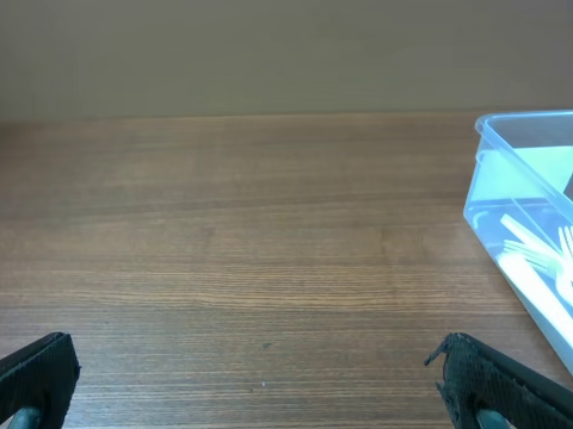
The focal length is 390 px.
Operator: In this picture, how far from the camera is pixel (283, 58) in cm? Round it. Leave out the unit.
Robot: 56
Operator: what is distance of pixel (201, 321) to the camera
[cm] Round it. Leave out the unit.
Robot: 30
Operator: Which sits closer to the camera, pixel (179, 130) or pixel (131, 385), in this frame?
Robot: pixel (131, 385)
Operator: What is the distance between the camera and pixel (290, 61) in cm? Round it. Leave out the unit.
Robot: 56
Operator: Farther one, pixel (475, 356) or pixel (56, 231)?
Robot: pixel (56, 231)
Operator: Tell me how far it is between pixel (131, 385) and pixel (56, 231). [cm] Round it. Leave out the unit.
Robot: 21
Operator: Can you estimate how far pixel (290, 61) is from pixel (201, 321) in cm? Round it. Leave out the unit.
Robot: 41
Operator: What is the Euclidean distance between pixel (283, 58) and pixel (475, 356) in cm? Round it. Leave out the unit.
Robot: 54
